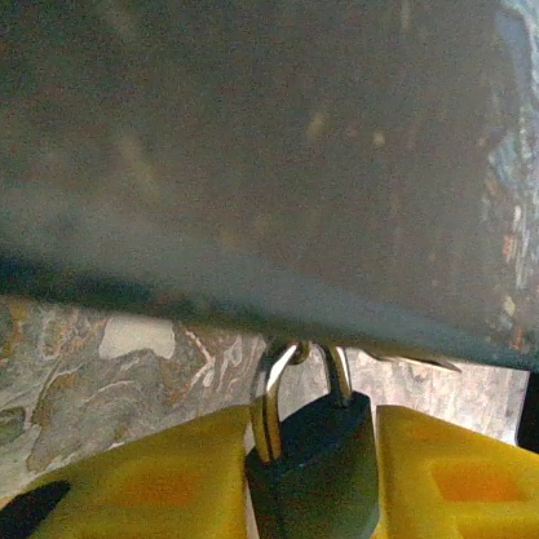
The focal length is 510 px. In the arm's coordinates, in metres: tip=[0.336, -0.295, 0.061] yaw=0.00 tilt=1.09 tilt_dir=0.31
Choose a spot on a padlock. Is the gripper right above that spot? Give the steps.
Padlock: at (310, 462)
Spot straight below the gripper: (317, 433)
Gap right in the picture ~ -0.012 m
Gap up in the picture ~ 0.003 m
Picture right, in the arm's axes = (cos(yaw), sin(yaw)) = (cos(0.00), sin(0.00)) = (1.000, 0.000)
Picture up, in the arm's axes = (-sin(yaw), cos(yaw)) = (0.000, 1.000)
Move = gap right * picture right + gap up * picture up = -0.012 * (1.000, 0.000) + 0.003 * (0.000, 1.000) = (-0.012, 0.003) m
New position = tip + move = (0.336, -0.295) + (-0.012, 0.003) = (0.324, -0.292) m
Length of the move = sqrt((-0.012)**2 + 0.003**2) = 0.012 m
Lined up (within 0.02 m)? 0.012 < 0.02, so yes
